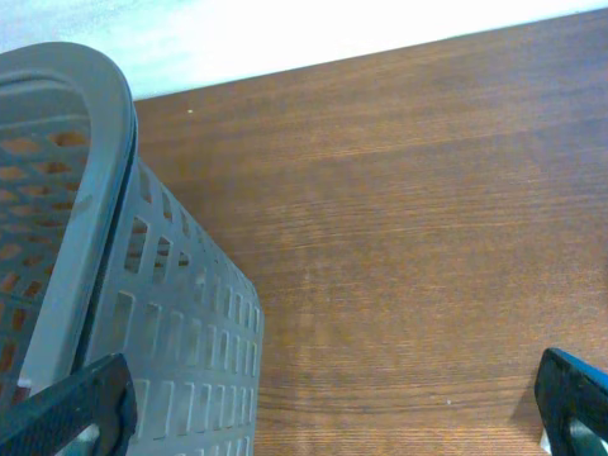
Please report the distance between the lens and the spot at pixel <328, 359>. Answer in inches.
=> Approx. 15 in
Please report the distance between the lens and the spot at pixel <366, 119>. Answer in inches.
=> Approx. 19 in
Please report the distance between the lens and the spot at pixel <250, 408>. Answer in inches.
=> Approx. 15 in
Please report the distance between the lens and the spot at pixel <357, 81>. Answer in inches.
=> Approx. 20 in
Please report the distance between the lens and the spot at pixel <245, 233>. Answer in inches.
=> Approx. 19 in
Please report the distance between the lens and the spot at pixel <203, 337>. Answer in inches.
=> Approx. 11 in
